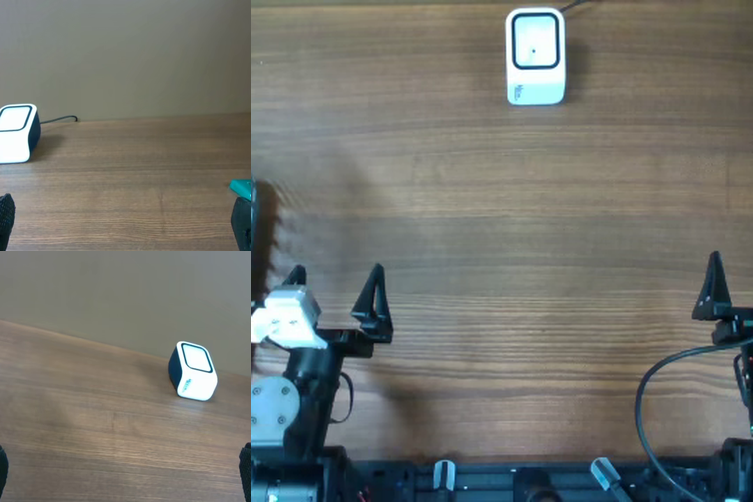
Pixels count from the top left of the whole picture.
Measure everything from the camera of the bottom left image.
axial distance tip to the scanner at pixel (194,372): 37.2 centimetres
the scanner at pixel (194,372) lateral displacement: 14.8 centimetres to the right
